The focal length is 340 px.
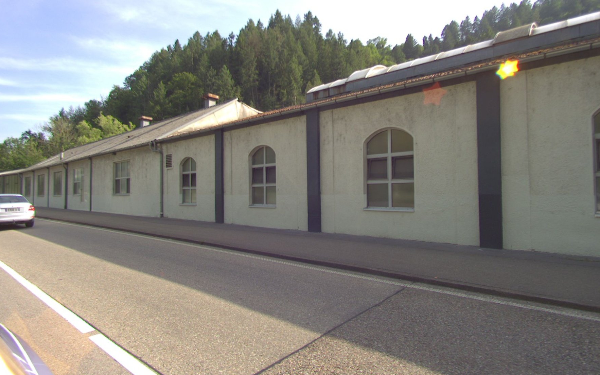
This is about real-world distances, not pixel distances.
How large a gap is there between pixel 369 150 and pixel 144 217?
41.7ft

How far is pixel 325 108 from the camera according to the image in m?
10.5

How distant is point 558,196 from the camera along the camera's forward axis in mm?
6855

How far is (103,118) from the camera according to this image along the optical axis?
6755cm

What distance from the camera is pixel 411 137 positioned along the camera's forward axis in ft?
29.1

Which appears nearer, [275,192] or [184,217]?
[275,192]

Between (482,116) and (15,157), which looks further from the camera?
(15,157)

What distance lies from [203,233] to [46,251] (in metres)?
3.93

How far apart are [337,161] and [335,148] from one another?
400mm

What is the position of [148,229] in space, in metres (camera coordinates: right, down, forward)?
(-5.18, 1.40, 11.48)

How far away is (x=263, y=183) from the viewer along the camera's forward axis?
12.4 m

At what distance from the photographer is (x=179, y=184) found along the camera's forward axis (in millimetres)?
16089

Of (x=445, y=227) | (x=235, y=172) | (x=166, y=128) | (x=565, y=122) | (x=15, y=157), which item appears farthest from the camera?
(x=15, y=157)

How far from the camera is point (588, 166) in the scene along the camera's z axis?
6583 millimetres

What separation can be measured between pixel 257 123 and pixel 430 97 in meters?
6.23

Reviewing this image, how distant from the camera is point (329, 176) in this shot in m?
10.3

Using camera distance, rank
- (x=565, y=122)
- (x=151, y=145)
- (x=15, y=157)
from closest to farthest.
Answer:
(x=565, y=122) → (x=151, y=145) → (x=15, y=157)

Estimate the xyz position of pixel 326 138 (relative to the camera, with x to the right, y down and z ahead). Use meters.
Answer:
(0.80, -1.48, 10.44)

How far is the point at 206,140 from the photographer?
14.5 metres

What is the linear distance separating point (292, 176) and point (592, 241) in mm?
7607

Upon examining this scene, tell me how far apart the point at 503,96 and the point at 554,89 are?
0.88 meters

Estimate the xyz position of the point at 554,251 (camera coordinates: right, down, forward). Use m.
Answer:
(5.00, 1.21, 6.83)

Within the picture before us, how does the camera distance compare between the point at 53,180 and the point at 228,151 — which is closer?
the point at 228,151
